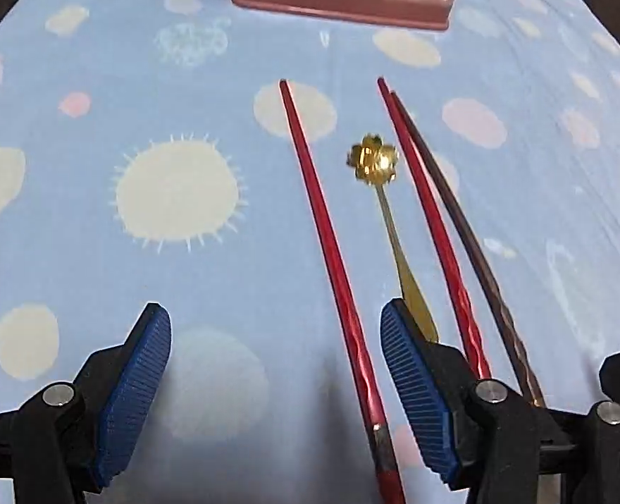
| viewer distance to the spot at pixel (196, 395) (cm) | 16.1 |
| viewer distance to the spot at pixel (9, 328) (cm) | 15.5 |
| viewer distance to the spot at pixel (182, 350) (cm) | 16.8 |
